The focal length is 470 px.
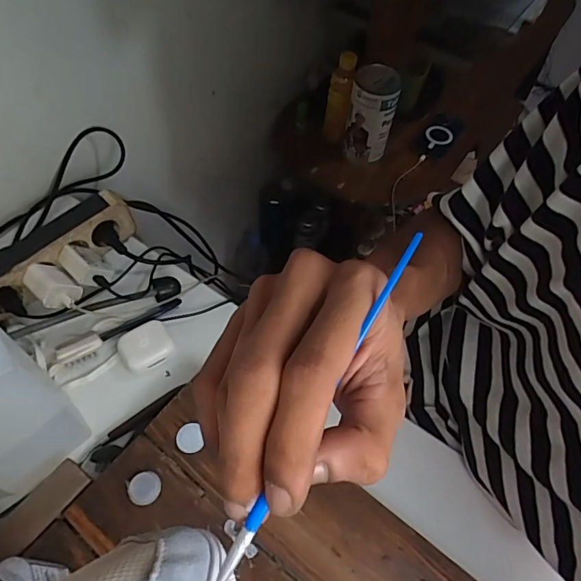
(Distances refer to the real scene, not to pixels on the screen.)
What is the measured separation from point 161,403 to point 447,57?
3.095 ft

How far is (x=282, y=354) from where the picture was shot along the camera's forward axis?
16.3 centimetres

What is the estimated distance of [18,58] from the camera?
727 mm

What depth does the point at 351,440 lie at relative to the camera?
6.85 inches

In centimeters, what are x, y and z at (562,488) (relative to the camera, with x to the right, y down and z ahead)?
(19.0, 13.8, 32.6)

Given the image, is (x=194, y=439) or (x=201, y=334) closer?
(x=194, y=439)

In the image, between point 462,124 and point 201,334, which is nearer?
point 201,334

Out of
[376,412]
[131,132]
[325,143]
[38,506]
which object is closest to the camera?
[376,412]

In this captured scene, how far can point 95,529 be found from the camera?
0.396 metres

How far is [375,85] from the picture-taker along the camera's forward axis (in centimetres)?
81.2

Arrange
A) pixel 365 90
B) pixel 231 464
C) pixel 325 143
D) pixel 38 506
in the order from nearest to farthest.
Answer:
1. pixel 231 464
2. pixel 38 506
3. pixel 365 90
4. pixel 325 143

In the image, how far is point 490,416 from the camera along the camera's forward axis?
41.5 centimetres

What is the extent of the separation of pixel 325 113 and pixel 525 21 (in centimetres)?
74.0

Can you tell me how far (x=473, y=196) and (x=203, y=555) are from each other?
31.7 cm

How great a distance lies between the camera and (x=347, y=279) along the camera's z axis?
0.178 metres

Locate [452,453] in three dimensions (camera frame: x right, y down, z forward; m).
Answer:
(0.166, 0.167, 0.479)

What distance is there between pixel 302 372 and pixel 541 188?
25.5cm

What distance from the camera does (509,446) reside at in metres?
0.383

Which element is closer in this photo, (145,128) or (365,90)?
(365,90)

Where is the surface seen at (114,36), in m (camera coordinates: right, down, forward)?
(-0.293, -0.421, 0.775)

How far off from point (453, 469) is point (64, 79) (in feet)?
2.723

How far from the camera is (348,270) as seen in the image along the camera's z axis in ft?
0.594

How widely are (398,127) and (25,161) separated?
71.6cm
